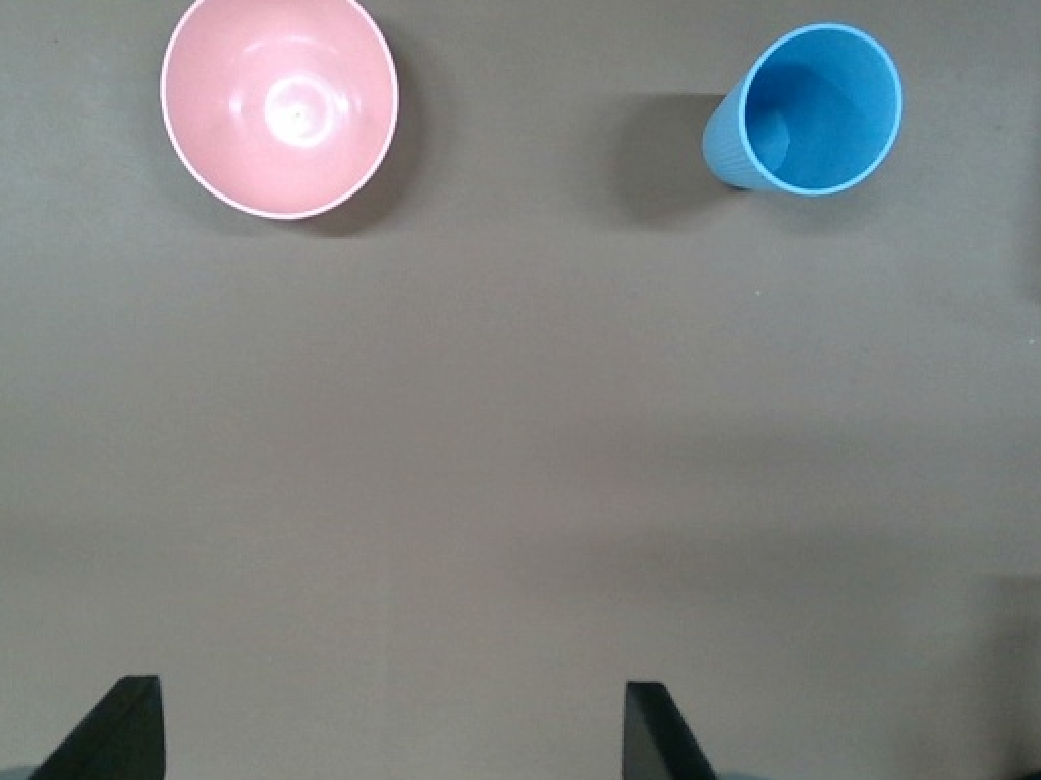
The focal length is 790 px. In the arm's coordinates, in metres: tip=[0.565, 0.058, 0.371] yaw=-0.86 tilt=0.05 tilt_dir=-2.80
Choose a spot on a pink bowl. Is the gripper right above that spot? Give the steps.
Pink bowl: pixel (280, 94)
Spot straight below the gripper: (440, 414)
Error right in the picture ≈ -0.095 m
Error up in the picture ≈ 0.204 m
Picture right, in the arm's axes = (cos(yaw), sin(yaw)) = (cos(-0.86), sin(-0.86)) = (0.652, -0.758)
Picture up, in the arm's axes = (-sin(yaw), cos(yaw)) = (0.758, 0.652)
Move = error right × picture right + error up × picture up = -0.095 × (0.652, -0.758) + 0.204 × (0.758, 0.652) = (0.093, 0.205) m
Goal = tip + move = (0.565, 0.058) + (0.093, 0.205) = (0.658, 0.263) m
Distance to move = √(0.093² + 0.205²) = 0.225 m
Lined up (within 0.02 m)? 0.225 ≥ 0.02, so no
